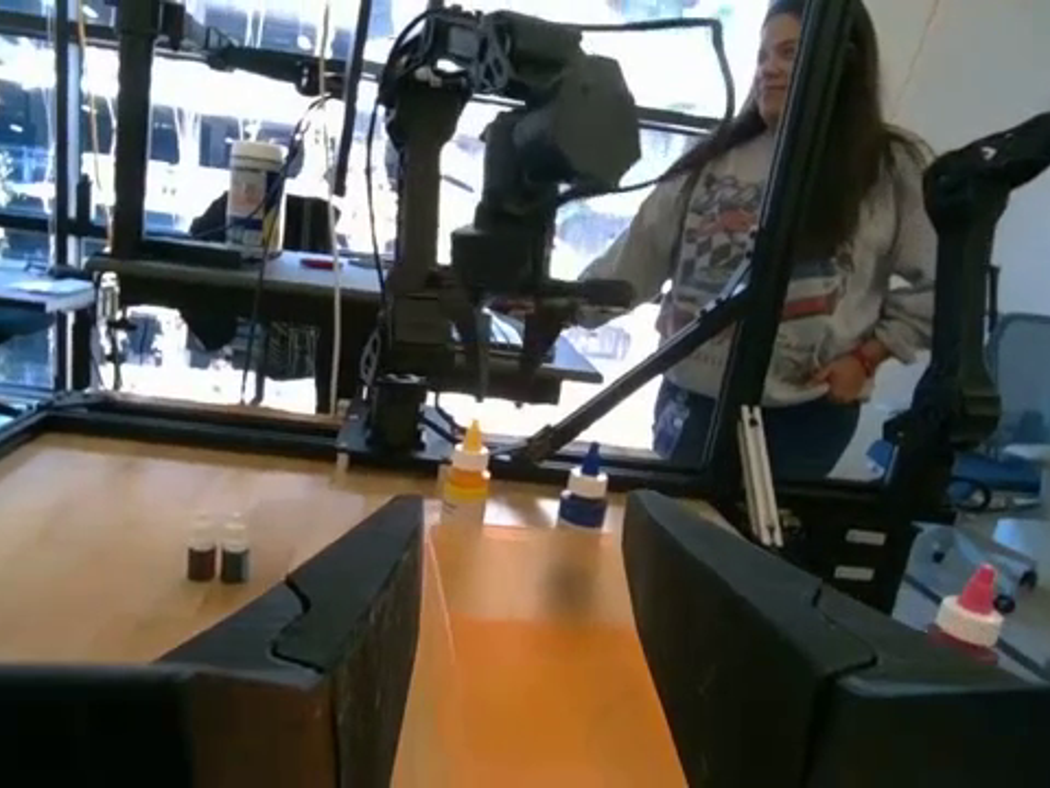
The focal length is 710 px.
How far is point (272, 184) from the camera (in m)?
1.383
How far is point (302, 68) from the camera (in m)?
1.179
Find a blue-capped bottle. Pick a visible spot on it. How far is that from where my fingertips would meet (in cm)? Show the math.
Where the fingertips would meet: pixel (509, 526), depth: about 11.0 cm
Blue-capped bottle: pixel (585, 493), depth: about 52.2 cm
Ahead = object depth - fingertip depth = 52.2 - 11.0 = 41.2 cm
Right of the fingertips: about 9.4 cm
Down from the fingertips: about 4.8 cm
Distance = sqrt(ahead^2 + right^2 + down^2) = sqrt(41.2^2 + 9.4^2 + 4.8^2) = 42.5 cm
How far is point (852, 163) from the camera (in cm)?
116.6
